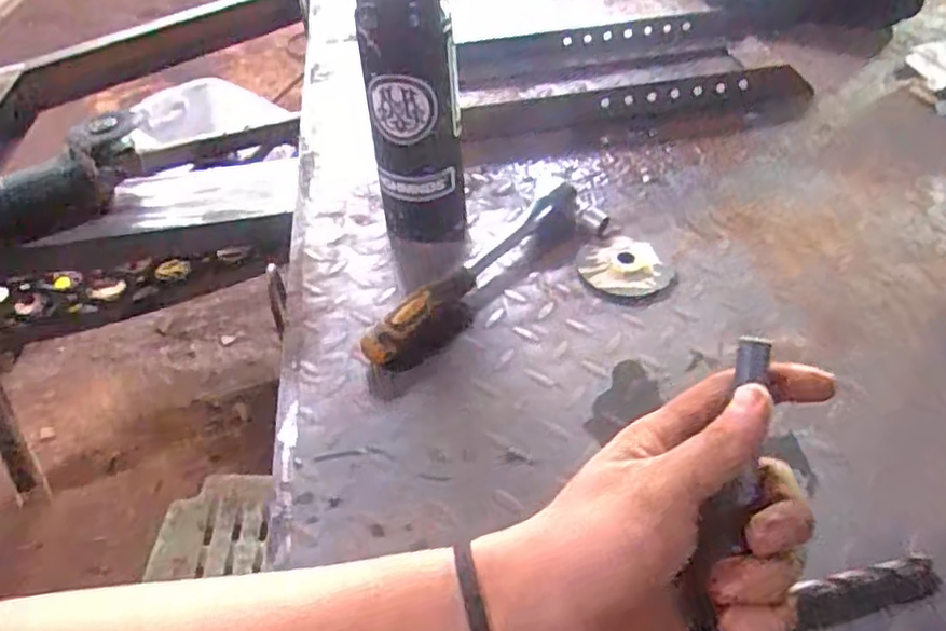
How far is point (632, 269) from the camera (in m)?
0.60
